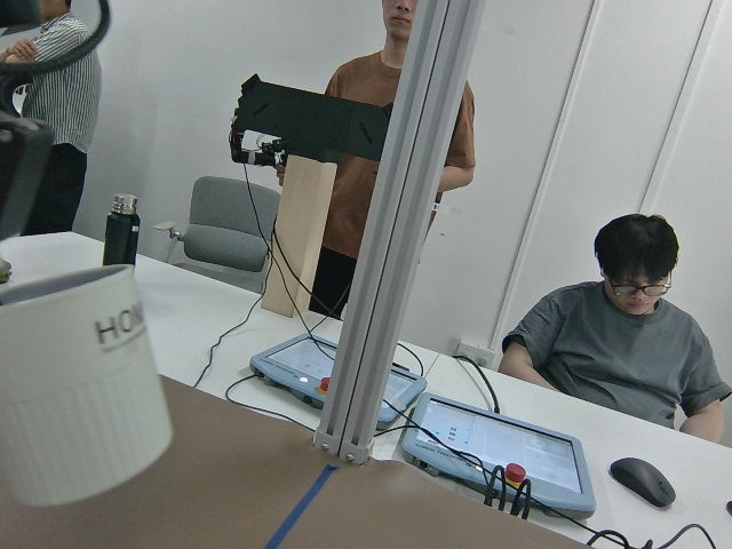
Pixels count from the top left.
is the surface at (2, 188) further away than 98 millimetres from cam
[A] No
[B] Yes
[B]
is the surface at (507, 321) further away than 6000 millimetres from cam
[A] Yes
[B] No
[B]
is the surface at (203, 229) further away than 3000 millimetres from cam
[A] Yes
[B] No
[B]
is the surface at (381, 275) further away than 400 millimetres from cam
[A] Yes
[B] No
[A]
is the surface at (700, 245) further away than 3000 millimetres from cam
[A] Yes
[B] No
[B]
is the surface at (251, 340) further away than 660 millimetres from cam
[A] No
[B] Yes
[B]
